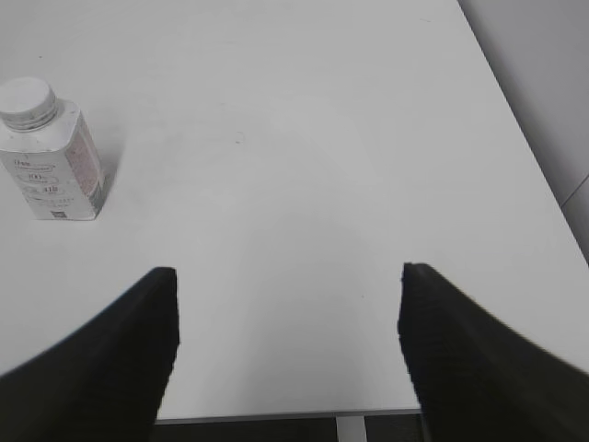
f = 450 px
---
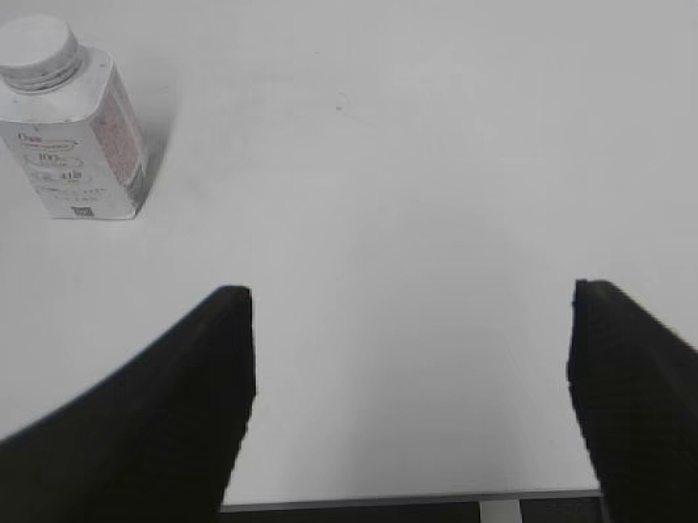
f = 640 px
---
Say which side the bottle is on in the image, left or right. left
